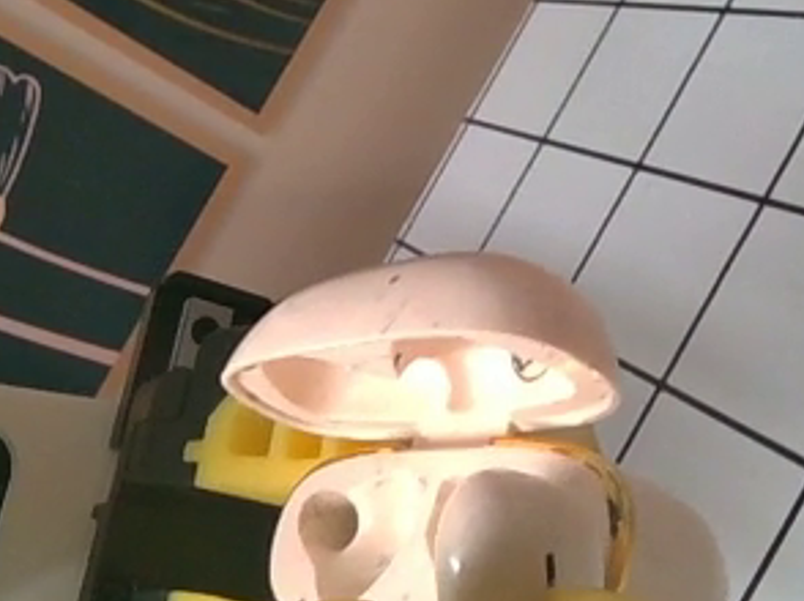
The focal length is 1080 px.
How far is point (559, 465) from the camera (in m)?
0.111
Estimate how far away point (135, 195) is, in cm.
76.5
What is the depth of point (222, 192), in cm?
79.0
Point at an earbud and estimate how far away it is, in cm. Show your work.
Position in the image: (518, 534)
Opposite edges: (436, 573), (603, 573)
Size in pixels = 603 − 436 = 167 px
Physical size ≈ 1.7 cm
Depth = focal length × physical size ÷ size in pixels = 1080 × 1.7 ÷ 167 = 11.0 cm
